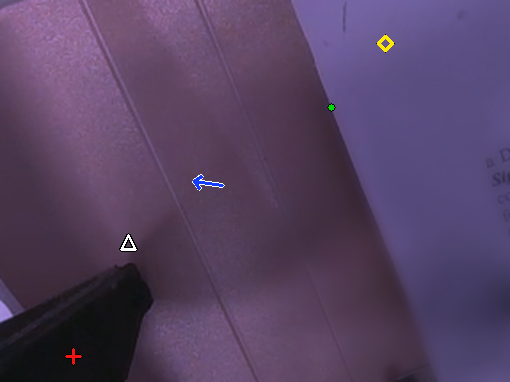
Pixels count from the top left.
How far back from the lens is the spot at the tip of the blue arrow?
about 0.15 m
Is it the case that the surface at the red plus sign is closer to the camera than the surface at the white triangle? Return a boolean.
true
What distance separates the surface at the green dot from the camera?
about 0.14 m
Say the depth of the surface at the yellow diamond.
about 0.13 m
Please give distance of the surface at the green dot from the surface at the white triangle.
about 0.05 m
